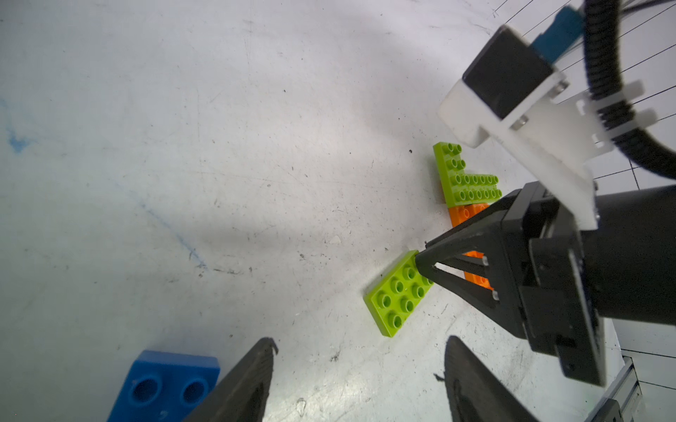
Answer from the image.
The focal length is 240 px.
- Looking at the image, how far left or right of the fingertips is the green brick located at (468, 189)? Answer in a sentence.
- Lining my fingers up with the green brick located at (468, 189) takes a sideways move of 12.6 centimetres to the right.
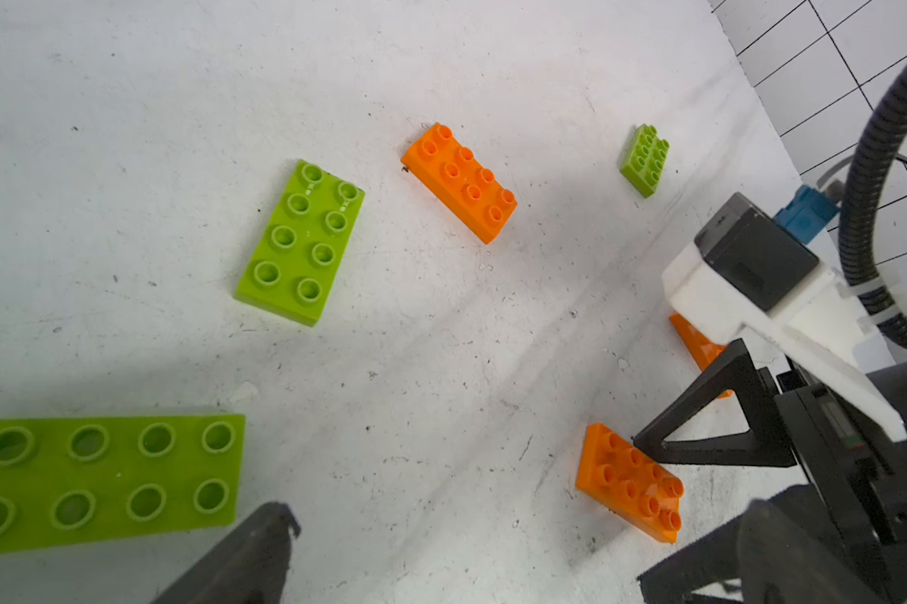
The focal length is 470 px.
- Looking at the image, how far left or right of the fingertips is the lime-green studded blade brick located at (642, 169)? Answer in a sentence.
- Lining my fingers up with the lime-green studded blade brick located at (642, 169) takes a sideways move of 11.7 centimetres to the right.
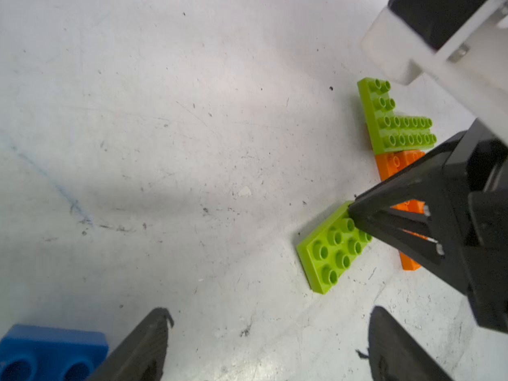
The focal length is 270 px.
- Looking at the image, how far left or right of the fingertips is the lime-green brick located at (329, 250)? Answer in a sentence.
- Lining my fingers up with the lime-green brick located at (329, 250) takes a sideways move of 4.7 centimetres to the right.
